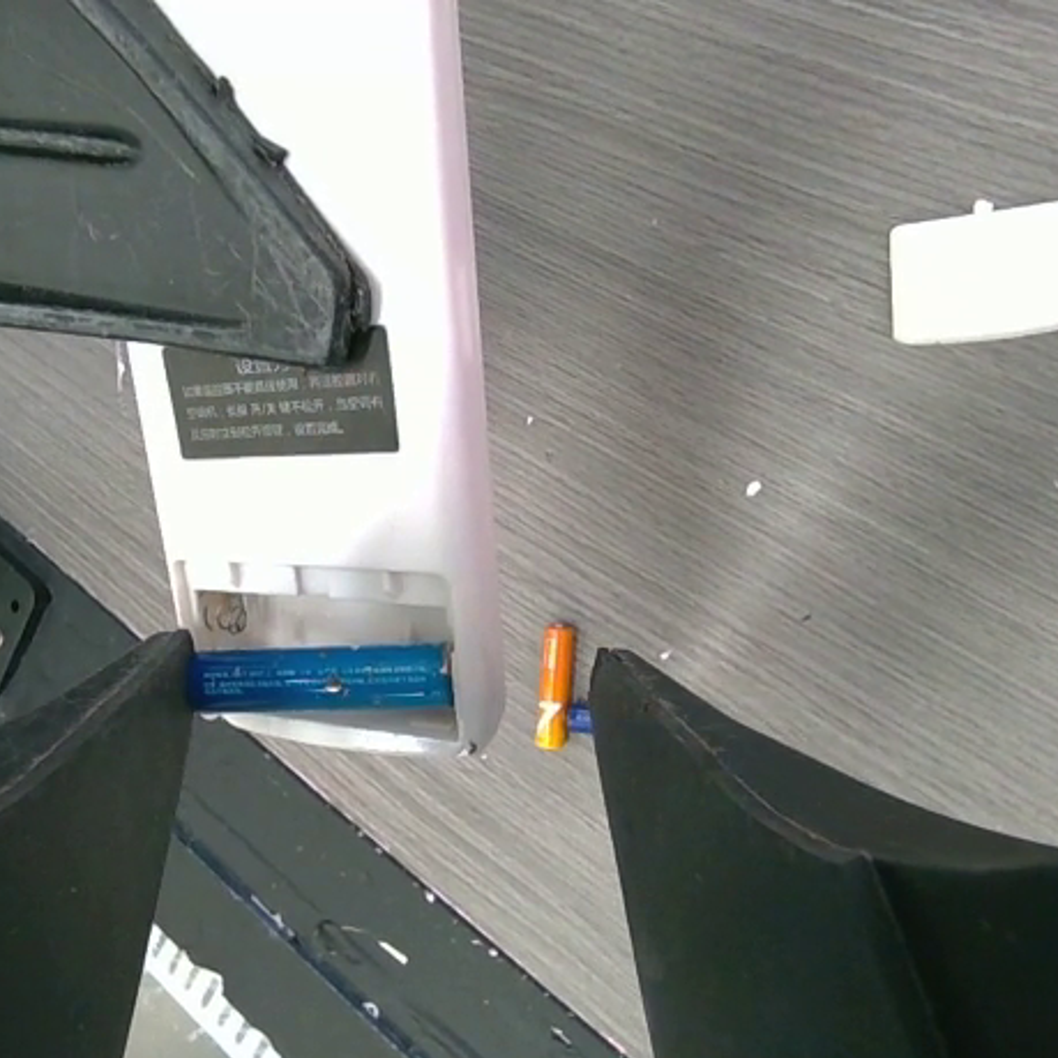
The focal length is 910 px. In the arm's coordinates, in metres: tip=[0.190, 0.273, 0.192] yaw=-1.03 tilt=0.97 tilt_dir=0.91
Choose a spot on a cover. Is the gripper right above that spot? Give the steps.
Cover: at (987, 268)
Going straight down, the gripper lands at: (392, 661)
Offset right in the image ≈ 0.101 m
Offset up in the image ≈ 0.102 m
Image right, in the arm's axes = (cos(yaw), sin(yaw)) = (cos(-1.03), sin(-1.03)) = (0.515, -0.857)
Image up, in the arm's axes = (-sin(yaw), cos(yaw)) = (0.857, 0.515)
Move = offset right × image right + offset up × image up = 0.101 × (0.515, -0.857) + 0.102 × (0.857, 0.515) = (0.139, -0.034) m
Target = tip + move = (0.190, 0.273) + (0.139, -0.034) = (0.329, 0.239) m
Distance to move = √(0.139² + (-0.034)²) = 0.143 m
Lined up (within 0.02 m)? 0.143 ≥ 0.02, so no
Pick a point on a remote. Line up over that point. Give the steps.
Remote: at (358, 496)
Going straight down, the gripper lands at: (392, 661)
Offset right in the image ≈ 0.006 m (measured in the arm's xy plane; from this camera angle, the point appears left of the landing spot)
Offset up in the image ≈ 0.026 m
Image right, in the arm's axes = (cos(yaw), sin(yaw)) = (cos(-1.03), sin(-1.03)) = (0.515, -0.857)
Image up, in the arm's axes = (-sin(yaw), cos(yaw)) = (0.857, 0.515)
Move = offset right × image right + offset up × image up = 0.006 × (0.515, -0.857) + 0.026 × (0.857, 0.515) = (0.025, 0.008) m
Target = tip + move = (0.190, 0.273) + (0.025, 0.008) = (0.215, 0.281) m
Distance to move = √(0.025² + 0.008²) = 0.026 m
Lined up to begin with (within 0.02 m)? 0.026 ≥ 0.02, so no
